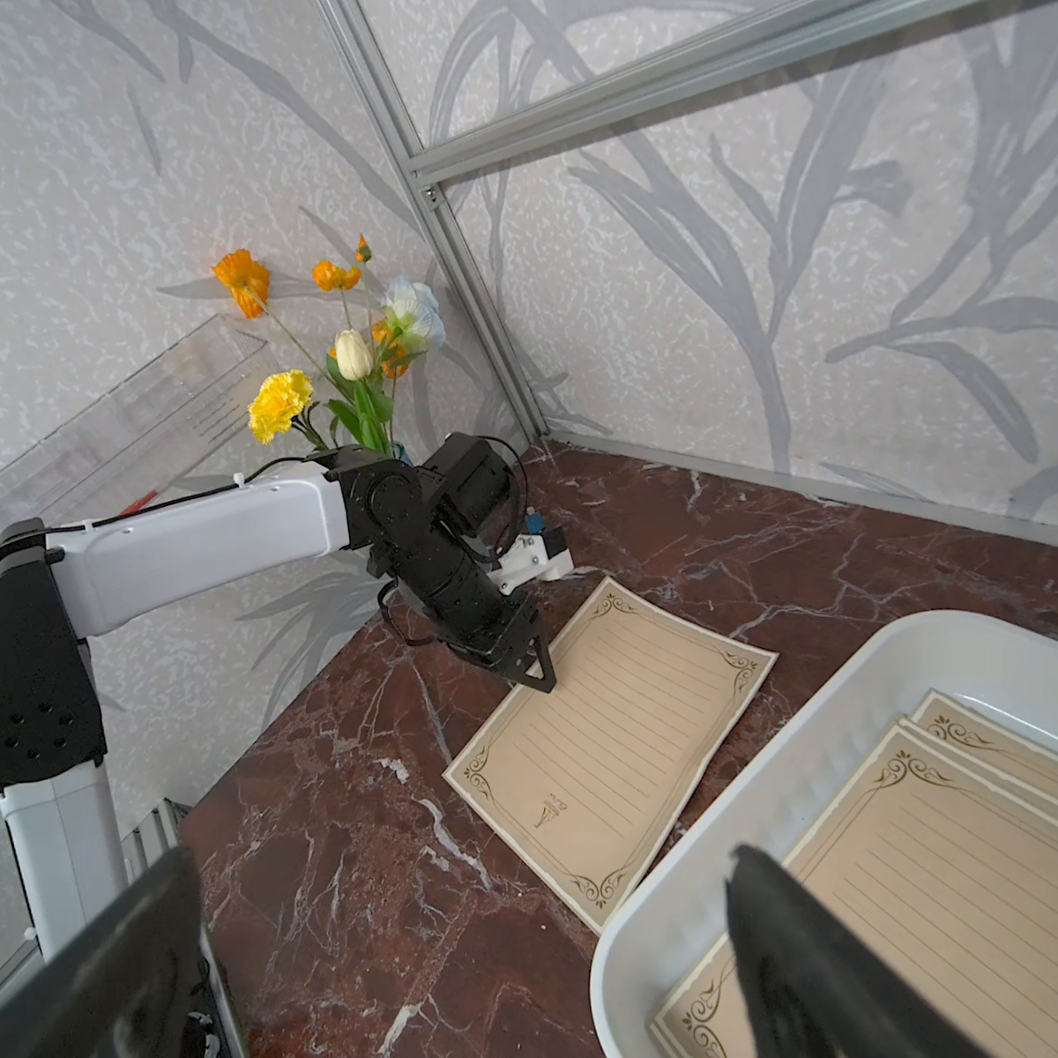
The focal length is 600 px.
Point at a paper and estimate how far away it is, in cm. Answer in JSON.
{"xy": [581, 765], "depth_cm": 53.3}
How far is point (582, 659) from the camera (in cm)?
60.8
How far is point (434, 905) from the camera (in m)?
0.511
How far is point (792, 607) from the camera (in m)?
0.539
